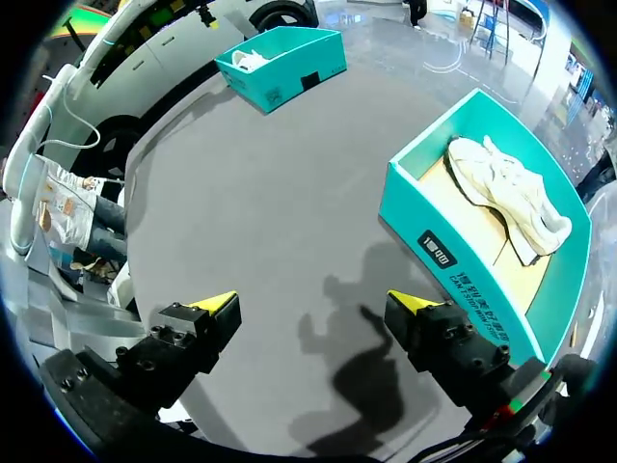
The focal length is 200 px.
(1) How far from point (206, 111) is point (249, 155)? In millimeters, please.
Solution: 373 millimeters
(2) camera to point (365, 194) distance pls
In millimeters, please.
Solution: 347 millimeters
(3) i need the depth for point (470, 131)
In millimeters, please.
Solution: 299 millimeters
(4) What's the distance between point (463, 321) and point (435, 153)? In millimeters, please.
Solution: 304 millimeters
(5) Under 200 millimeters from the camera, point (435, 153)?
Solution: nope
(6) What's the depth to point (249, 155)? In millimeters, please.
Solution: 445 millimeters
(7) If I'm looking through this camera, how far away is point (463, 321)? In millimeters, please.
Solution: 62 millimeters
